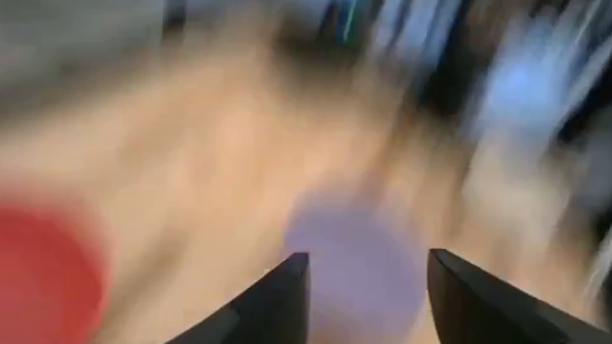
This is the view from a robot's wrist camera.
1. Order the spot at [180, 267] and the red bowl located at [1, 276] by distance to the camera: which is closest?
the red bowl located at [1, 276]
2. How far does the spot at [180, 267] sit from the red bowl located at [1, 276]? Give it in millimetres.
121 millimetres
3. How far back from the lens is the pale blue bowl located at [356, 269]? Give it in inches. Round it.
14 inches
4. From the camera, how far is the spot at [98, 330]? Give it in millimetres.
296 millimetres
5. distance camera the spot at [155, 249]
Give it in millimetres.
348 millimetres
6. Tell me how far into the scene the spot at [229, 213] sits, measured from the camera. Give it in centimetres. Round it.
39 centimetres
